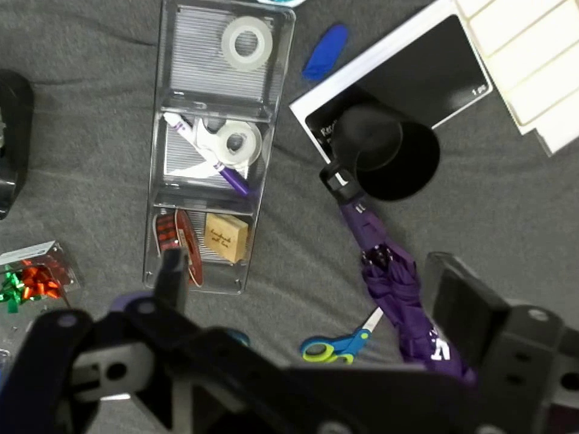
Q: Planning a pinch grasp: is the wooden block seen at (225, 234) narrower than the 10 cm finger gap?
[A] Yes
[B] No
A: A
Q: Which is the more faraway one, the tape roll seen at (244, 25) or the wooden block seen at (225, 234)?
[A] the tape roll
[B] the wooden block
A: B
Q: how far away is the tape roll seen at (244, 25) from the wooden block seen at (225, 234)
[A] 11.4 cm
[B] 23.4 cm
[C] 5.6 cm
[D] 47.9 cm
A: B
